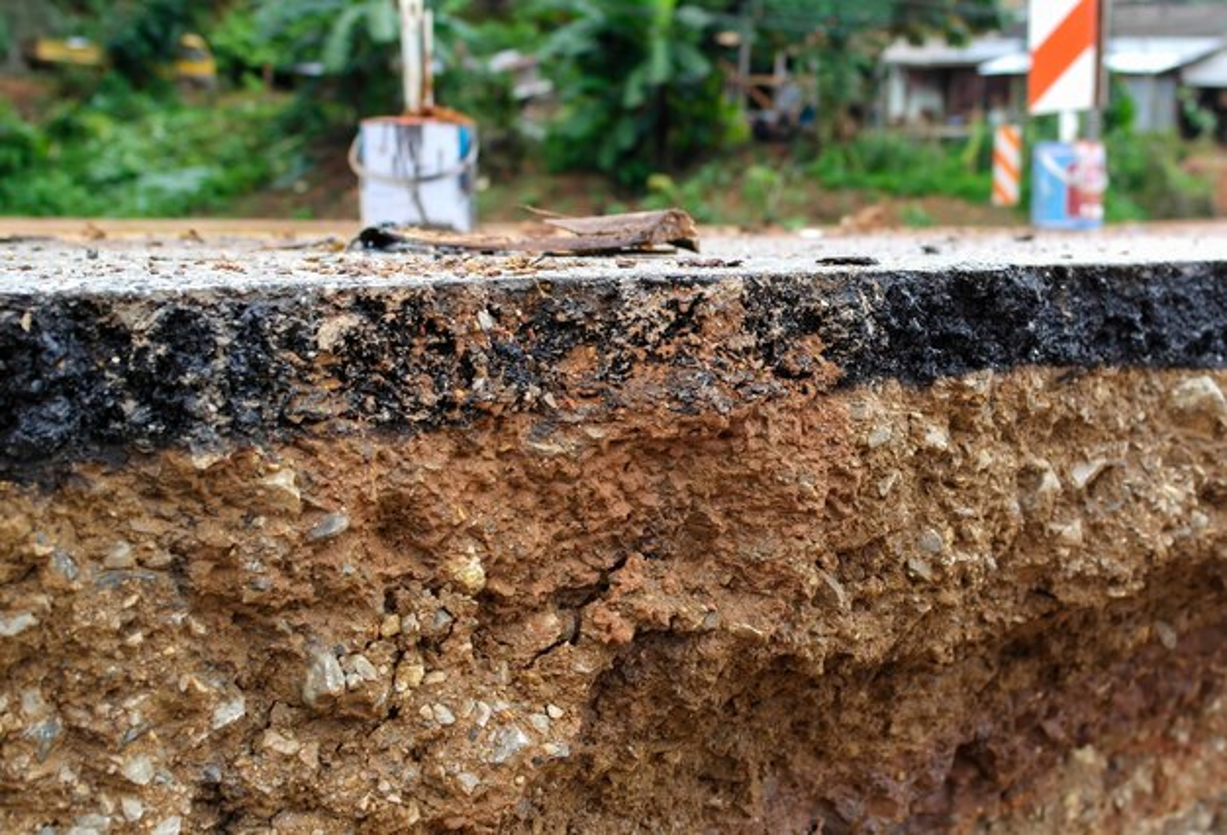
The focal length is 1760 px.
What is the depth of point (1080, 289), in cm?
302.0
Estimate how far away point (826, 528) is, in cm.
291.8
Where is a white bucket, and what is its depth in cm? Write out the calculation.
Pixel: (416, 171)
Endpoints: (351, 149), (473, 189)
Size in pixels = √((473 − 351)² + (189 − 149)²) = 128 px
Actual size ≈ 31.0 cm
Distance = focal length × actual size / size in pixels = 1760 × 31.0 / 128 = 426.2 cm
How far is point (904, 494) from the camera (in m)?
2.946
